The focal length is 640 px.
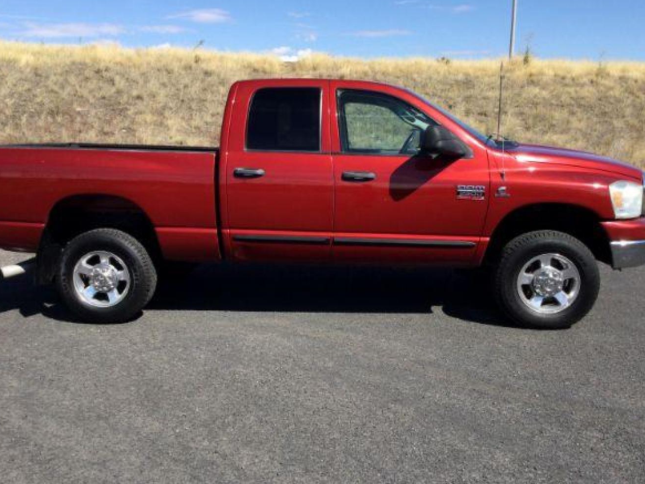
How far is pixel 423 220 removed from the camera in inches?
204

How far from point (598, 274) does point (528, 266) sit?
1.80 feet

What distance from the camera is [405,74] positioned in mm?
29836

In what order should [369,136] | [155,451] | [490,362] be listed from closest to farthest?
[155,451]
[490,362]
[369,136]

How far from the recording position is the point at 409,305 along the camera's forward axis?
595cm

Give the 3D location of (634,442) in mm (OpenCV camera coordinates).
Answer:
(1658, 1067, 3441)

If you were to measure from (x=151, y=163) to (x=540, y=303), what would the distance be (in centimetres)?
338

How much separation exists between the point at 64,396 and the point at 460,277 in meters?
4.44

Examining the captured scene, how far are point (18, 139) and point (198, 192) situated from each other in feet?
60.1

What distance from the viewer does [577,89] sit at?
28.4m

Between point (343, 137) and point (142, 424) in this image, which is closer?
point (142, 424)

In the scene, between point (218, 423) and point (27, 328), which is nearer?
point (218, 423)

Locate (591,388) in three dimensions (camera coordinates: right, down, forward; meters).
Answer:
(1.72, 0.94, 4.13)

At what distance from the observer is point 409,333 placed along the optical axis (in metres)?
5.14

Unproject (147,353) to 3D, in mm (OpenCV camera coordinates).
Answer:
(-1283, 816, 4676)

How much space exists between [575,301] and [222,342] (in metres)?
2.85

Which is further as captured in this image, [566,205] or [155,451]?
[566,205]

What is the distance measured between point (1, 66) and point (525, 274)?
27123 mm

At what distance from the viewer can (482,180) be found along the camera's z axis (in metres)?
5.11

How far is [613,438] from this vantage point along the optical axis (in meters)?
3.49

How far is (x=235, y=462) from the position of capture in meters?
3.19

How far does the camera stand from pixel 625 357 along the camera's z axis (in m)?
4.67

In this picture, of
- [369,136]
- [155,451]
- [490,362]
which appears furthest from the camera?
[369,136]
